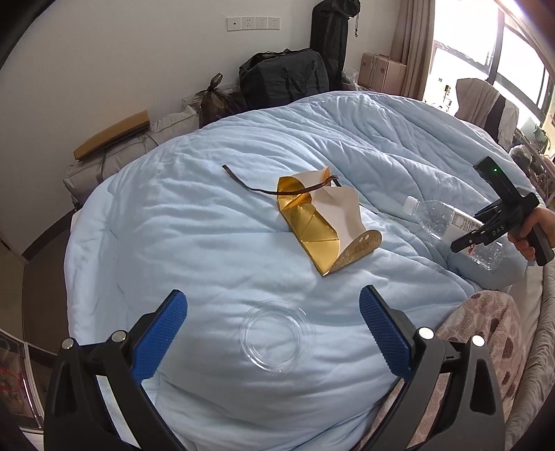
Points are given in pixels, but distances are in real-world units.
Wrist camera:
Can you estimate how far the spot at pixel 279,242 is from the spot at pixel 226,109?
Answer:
approximately 100.5 centimetres
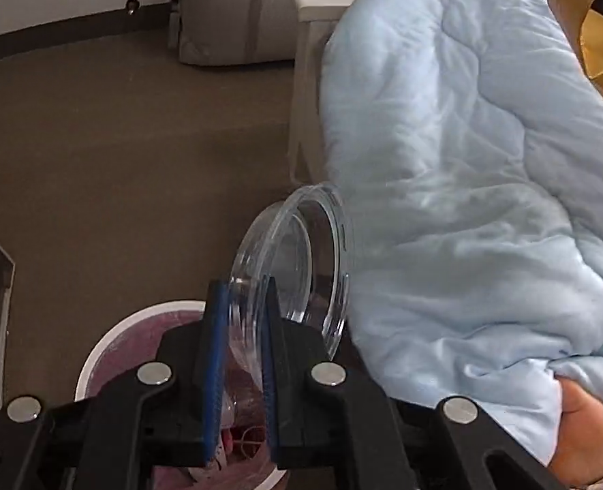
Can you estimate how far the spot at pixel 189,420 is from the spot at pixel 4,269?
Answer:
approximately 88.8 centimetres
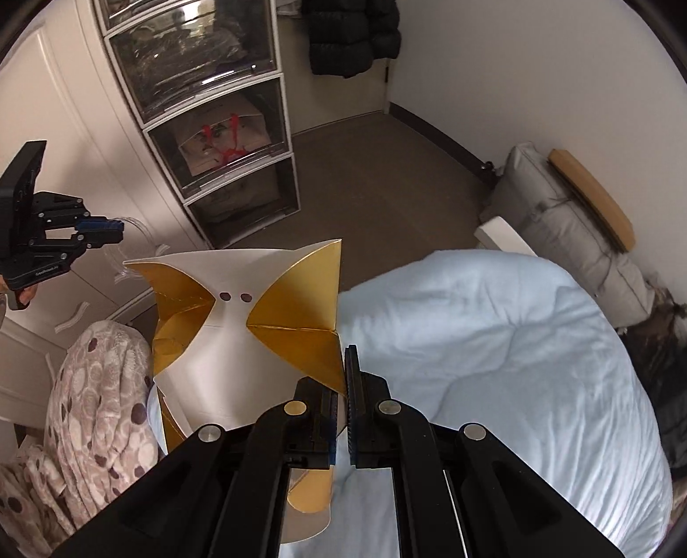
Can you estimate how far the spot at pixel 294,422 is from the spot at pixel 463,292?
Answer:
approximately 30.0 centimetres
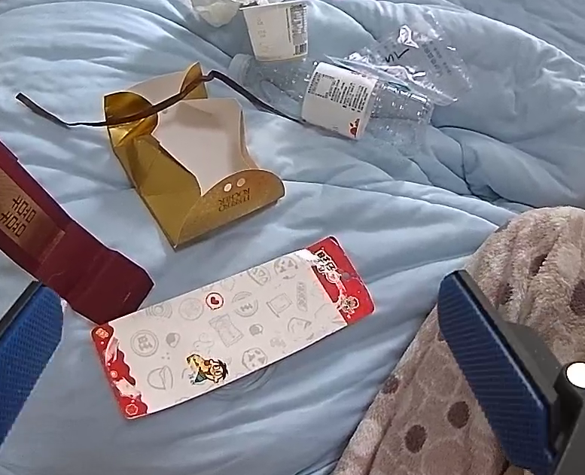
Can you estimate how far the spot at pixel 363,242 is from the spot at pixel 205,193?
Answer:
approximately 13.3 centimetres
